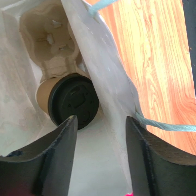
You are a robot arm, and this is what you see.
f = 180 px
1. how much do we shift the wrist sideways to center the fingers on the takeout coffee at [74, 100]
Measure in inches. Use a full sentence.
Compared with the fingertips, the takeout coffee at [74, 100] sits off to the side by 1.6 inches left.
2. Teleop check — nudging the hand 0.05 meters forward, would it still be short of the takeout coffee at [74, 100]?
Yes
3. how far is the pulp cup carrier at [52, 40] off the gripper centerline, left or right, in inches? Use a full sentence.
Measured left/right from the fingertips, the pulp cup carrier at [52, 40] sits 3.8 inches left.
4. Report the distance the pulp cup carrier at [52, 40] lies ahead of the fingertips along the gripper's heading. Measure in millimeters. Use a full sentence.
Projected onto the approach axis, the distance from the fingertips to the pulp cup carrier at [52, 40] comes to 219 millimeters.
